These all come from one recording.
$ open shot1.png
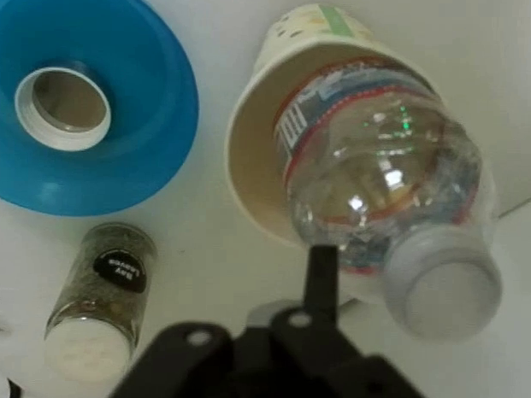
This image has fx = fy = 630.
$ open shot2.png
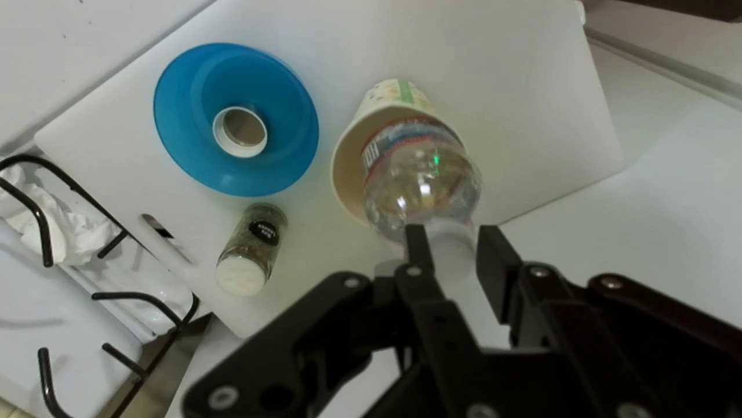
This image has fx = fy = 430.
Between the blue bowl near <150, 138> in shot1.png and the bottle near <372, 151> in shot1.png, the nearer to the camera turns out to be the bottle.
